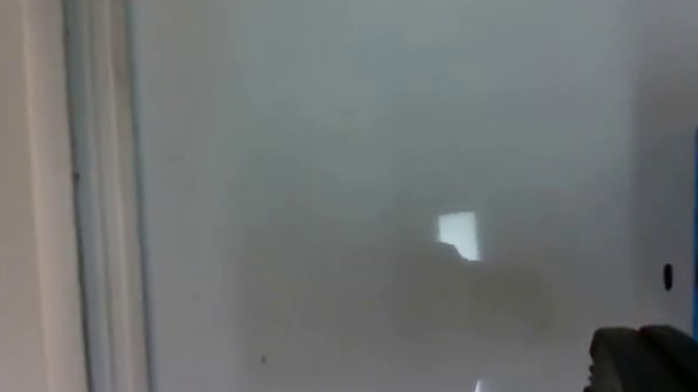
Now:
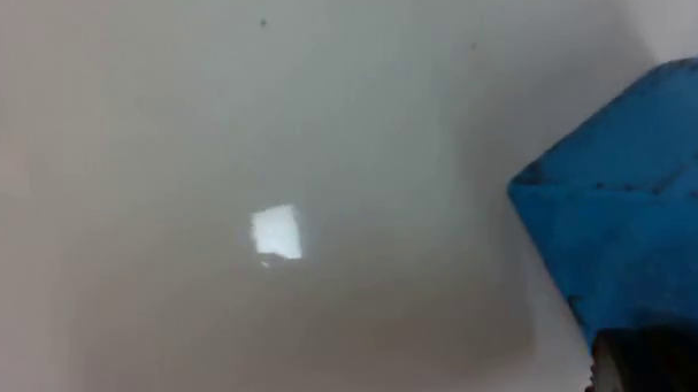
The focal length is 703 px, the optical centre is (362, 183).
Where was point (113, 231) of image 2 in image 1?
[573, 122]
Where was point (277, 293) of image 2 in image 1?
[678, 191]
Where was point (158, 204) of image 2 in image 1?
[604, 107]
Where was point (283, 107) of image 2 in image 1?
[697, 47]
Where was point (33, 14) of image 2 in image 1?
out of view
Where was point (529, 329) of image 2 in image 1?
out of view
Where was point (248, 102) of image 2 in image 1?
[673, 41]
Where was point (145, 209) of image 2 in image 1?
[595, 110]
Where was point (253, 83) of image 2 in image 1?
[677, 26]
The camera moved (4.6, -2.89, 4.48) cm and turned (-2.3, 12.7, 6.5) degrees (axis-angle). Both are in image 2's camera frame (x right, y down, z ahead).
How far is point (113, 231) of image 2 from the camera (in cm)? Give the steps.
Same point in image 1: (573, 122)
Lens distortion: small
Corrected for the turn = (573, 122) rotated by (2.3, -12.7, -6.5) degrees = (403, 82)
Shift in x = 403 - 113 = 290 px
Pixels from centre = 403 - 362 = 41 px
Depth = (focal length · move right - pixels from centre · move ahead) / shift = (703 · 4.6 - 41 · 4.48) / 290 = (3233.8 - 183.68) / 290 = 3050.12 / 290 = 10.5 cm
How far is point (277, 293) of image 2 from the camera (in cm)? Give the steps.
Same point in image 1: (678, 191)
Lens distortion: small
Corrected for the turn = (678, 191) rotated by (2.3, -12.7, -6.5) degrees = (503, 138)
Shift in x = 503 - 277 = 226 px
Pixels from centre = 503 - 362 = 141 px
Depth = (focal length · move right - pixels from centre · move ahead) / shift = (703 · 4.6 - 141 · 4.48) / 226 = (3233.8 - 631.68) / 226 = 2602.12 / 226 = 11.5 cm
